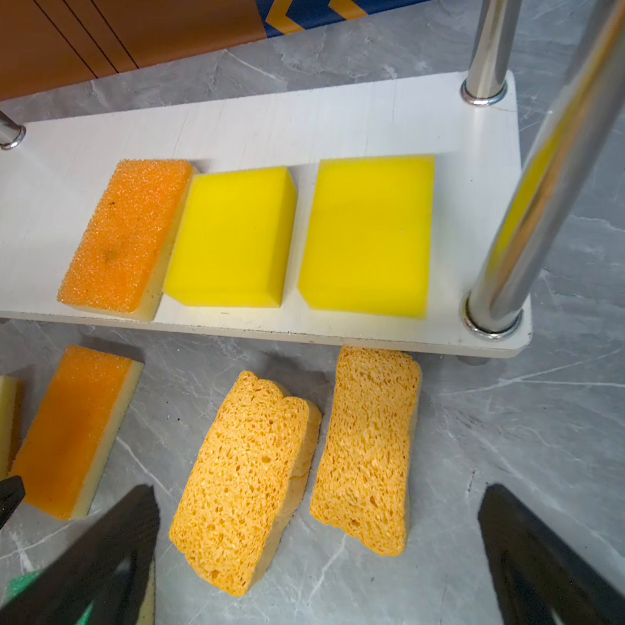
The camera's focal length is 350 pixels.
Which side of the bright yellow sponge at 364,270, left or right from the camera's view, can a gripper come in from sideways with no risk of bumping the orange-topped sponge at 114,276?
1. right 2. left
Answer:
1.
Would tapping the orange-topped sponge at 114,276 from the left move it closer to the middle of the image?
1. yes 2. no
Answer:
1.
